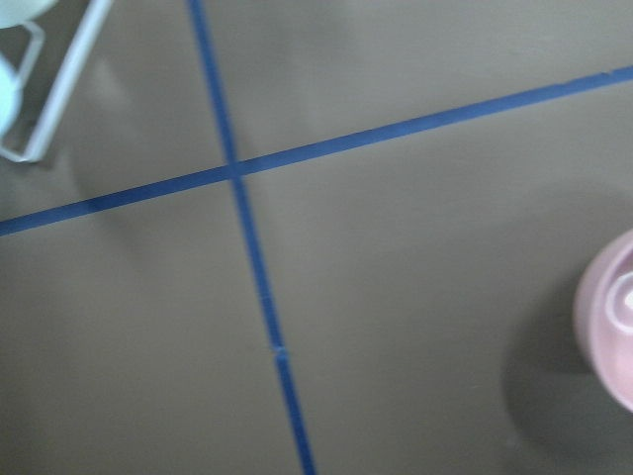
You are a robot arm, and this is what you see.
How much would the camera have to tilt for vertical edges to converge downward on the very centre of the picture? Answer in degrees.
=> 5
